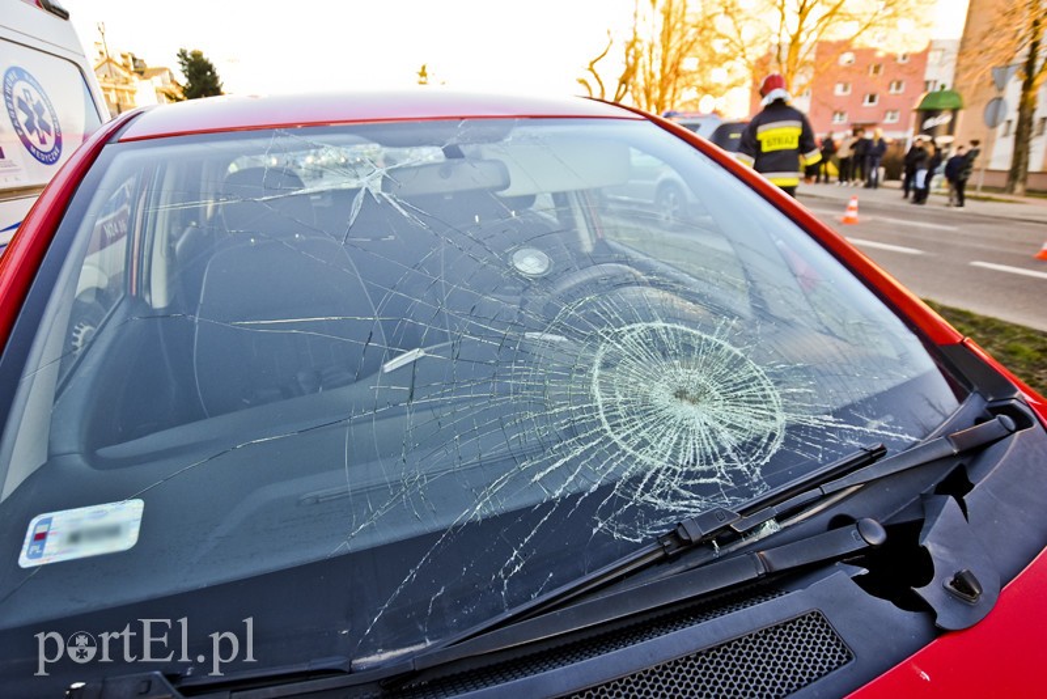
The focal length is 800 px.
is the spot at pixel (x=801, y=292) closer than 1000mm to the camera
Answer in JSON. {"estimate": false}
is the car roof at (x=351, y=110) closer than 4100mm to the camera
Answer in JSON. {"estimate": true}
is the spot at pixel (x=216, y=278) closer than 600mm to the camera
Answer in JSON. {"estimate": false}
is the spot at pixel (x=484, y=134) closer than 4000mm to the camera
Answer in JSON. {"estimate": true}
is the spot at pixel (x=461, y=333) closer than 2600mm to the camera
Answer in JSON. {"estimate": true}
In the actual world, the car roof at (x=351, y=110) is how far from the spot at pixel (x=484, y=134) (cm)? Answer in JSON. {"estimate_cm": 28}
